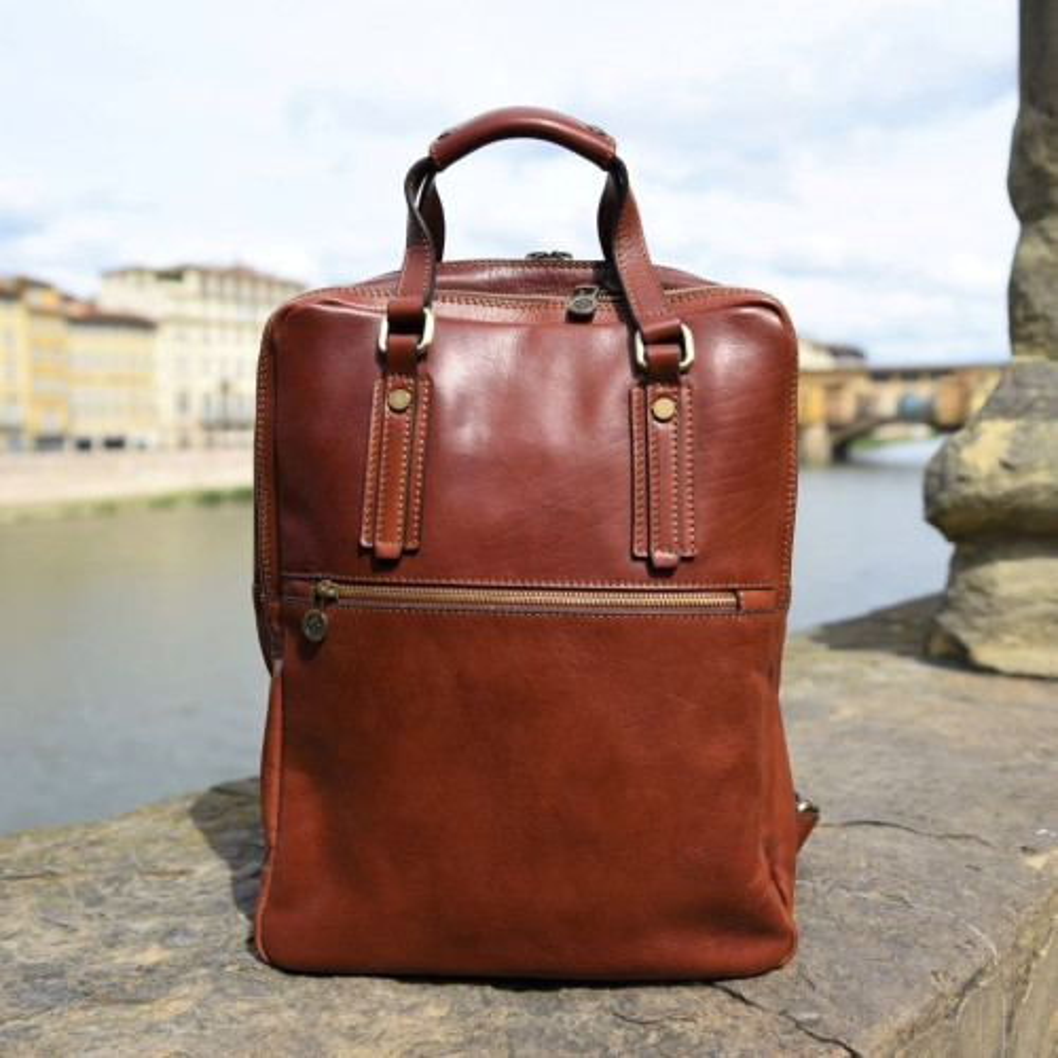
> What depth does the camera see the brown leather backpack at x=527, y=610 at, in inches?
The camera is 36.2 in from the brown leather backpack at x=527, y=610.
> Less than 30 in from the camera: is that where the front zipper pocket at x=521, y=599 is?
No.
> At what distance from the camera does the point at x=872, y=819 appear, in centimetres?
117.8 cm from the camera.
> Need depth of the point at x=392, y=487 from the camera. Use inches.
The camera is 36.4 in from the point at x=392, y=487.
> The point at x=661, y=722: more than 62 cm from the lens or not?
Yes.
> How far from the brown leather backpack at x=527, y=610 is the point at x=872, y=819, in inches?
Close to 15.0 in.
